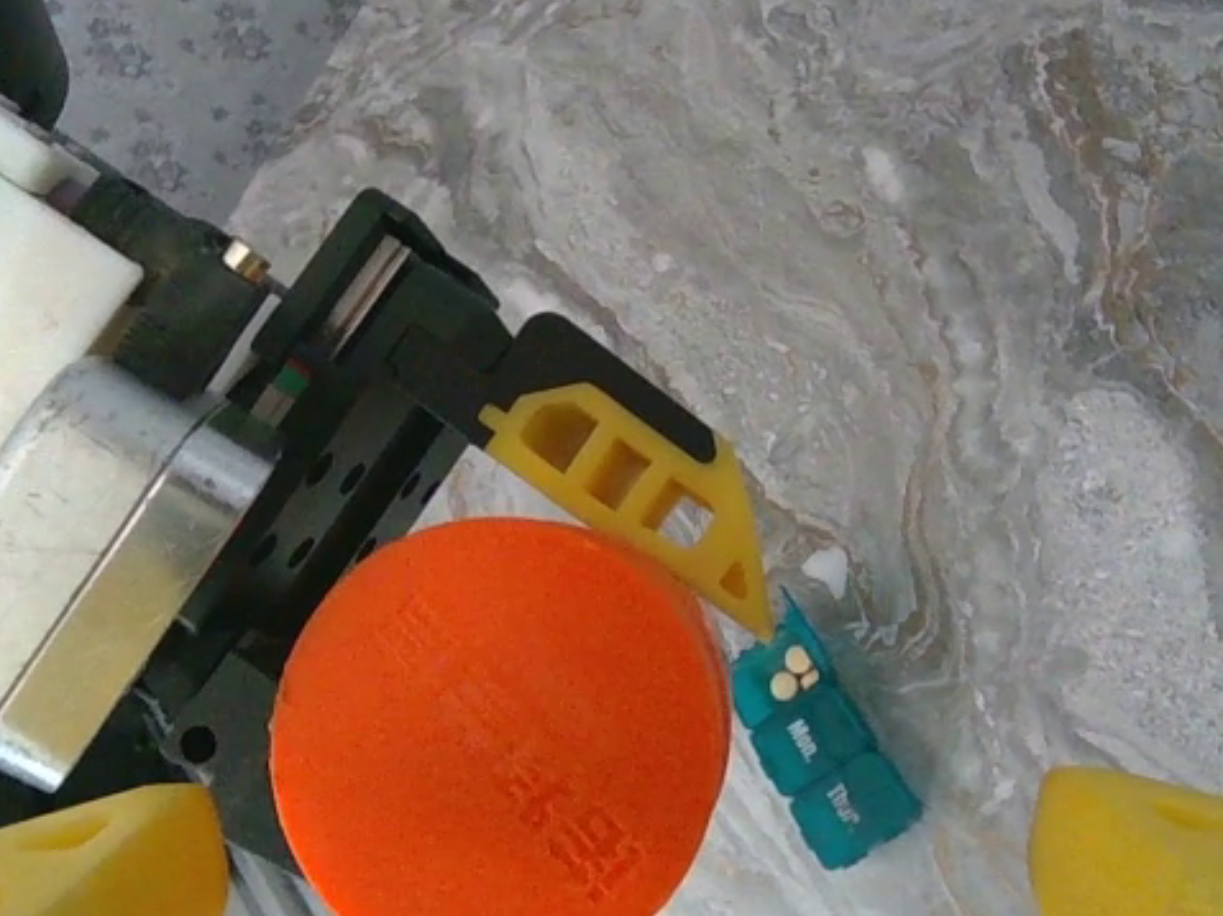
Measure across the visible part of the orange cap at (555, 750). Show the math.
Actual size ≈ 4.9 cm
Endpoints: (272, 750), (725, 750)
Size in the image = 725 - 272 = 453 px
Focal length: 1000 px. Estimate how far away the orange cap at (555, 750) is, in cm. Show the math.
Distance from the camera = focal length × actual size / size in the image = 1000 × 4.9 / 453 = 10.8 cm
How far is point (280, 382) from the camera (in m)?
0.163
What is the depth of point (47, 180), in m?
0.104
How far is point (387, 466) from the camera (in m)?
0.186
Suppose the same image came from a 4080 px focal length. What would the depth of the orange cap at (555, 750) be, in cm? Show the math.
Distance from the camera = focal length × actual size / size in the image = 4080 × 4.9 / 453 = 44.1 cm
